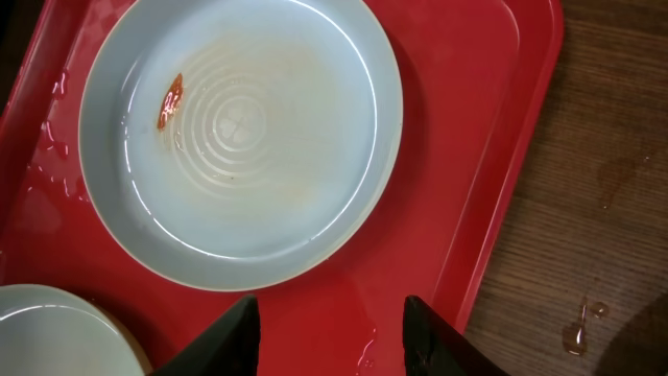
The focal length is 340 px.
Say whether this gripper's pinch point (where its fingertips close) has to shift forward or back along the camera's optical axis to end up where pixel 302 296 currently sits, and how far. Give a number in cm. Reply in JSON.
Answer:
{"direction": "forward", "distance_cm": 9.2}

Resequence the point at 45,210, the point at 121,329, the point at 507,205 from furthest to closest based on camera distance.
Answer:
the point at 45,210 → the point at 121,329 → the point at 507,205

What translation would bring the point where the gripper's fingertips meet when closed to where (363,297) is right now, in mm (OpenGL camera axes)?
(18, -24, -87)

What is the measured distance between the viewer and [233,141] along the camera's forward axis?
7.81 inches

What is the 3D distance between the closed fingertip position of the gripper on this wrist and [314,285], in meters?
0.094

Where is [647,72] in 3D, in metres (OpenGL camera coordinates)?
(0.162, 0.058, -0.172)

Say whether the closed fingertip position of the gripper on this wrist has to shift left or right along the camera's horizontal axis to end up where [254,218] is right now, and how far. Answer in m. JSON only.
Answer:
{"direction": "left", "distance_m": 0.043}

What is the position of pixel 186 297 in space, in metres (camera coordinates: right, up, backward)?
(-0.085, -0.065, -0.198)

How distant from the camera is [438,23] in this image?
0.189m

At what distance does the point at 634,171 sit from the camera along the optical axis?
16.9 centimetres

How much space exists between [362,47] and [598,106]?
12.7 cm

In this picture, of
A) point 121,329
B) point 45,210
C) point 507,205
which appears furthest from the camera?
point 45,210

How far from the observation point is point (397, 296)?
179mm

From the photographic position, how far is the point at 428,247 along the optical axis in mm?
179

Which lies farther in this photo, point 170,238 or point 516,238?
point 170,238

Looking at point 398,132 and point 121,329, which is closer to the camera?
point 398,132

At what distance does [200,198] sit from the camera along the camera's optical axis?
199 millimetres

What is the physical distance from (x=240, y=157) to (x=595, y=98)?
19.4 cm

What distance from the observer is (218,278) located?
184 mm

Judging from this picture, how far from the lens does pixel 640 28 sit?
17.5 cm

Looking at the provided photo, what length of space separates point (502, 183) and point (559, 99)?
0.060 m

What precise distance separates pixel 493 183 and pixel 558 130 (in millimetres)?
48

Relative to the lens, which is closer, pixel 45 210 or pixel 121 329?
pixel 121 329

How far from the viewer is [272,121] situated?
0.194 metres

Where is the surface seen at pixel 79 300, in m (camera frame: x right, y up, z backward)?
(-0.145, -0.066, -0.194)

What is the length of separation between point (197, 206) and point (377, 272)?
4.34 inches

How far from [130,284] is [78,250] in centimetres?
4.4
